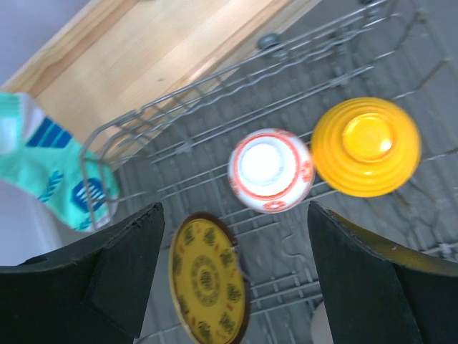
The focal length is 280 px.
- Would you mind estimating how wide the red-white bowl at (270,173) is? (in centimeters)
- roughly 10.4 cm
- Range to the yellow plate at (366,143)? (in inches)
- 12.1 in.
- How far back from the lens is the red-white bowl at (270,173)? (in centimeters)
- About 31.9 cm from the camera.
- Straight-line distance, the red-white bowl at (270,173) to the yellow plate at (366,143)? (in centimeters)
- 11.0 cm or so.
